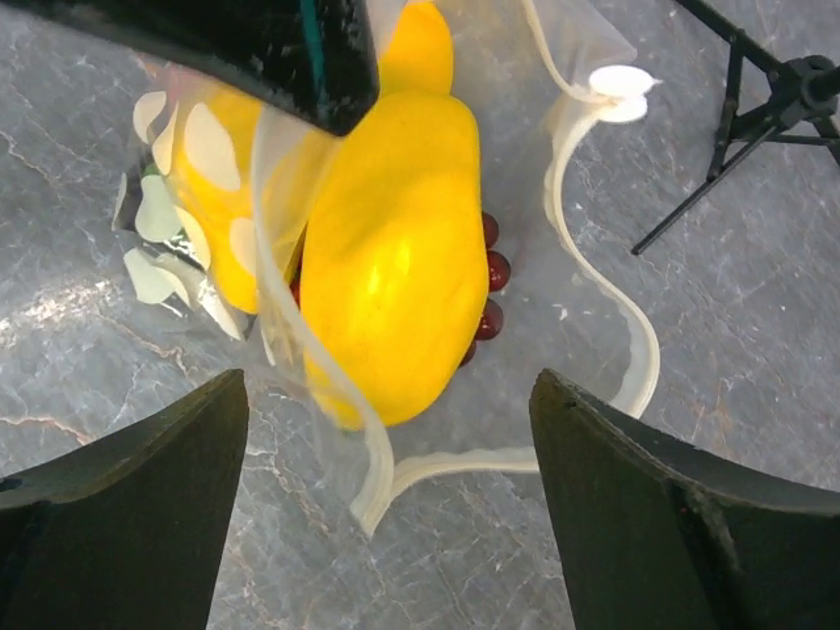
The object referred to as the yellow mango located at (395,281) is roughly 11 cm long.
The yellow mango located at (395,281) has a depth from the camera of 17 cm.
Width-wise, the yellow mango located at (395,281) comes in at 6 cm.
